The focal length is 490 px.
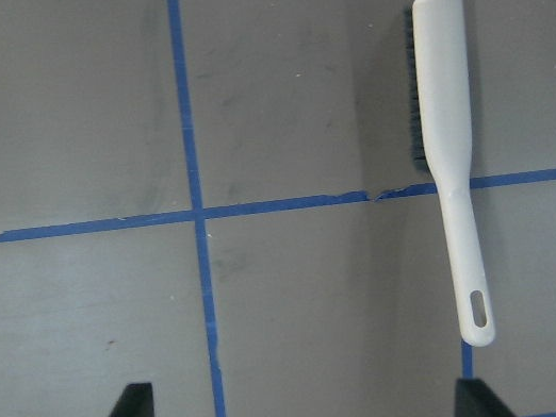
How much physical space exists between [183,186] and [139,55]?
0.386 feet

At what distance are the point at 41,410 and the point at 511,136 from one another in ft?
1.640

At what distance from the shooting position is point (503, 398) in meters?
0.480

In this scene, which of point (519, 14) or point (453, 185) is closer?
point (453, 185)

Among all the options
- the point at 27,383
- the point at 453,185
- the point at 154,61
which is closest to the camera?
the point at 453,185

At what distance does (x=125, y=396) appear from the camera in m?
0.135

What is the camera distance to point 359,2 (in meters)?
0.427

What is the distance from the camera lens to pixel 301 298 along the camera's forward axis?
17.94 inches

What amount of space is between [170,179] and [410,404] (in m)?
0.311

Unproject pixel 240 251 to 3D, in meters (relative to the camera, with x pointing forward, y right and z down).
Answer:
(0.447, -0.034, 0.039)

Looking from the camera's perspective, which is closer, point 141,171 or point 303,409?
point 141,171

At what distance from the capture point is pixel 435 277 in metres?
0.461

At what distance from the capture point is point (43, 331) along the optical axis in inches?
17.52

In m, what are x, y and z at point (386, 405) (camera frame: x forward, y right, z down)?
(0.473, 0.103, 0.189)

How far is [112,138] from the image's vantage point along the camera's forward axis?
1.405 ft

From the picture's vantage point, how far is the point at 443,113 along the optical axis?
388mm

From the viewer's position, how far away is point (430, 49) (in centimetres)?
38.4

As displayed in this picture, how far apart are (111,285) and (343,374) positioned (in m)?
0.231

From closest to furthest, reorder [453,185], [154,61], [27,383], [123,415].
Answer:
1. [123,415]
2. [453,185]
3. [154,61]
4. [27,383]

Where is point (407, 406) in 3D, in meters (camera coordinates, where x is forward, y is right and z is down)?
(0.475, 0.124, 0.191)

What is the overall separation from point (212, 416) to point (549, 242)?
1.161ft

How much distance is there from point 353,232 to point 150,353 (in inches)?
8.56
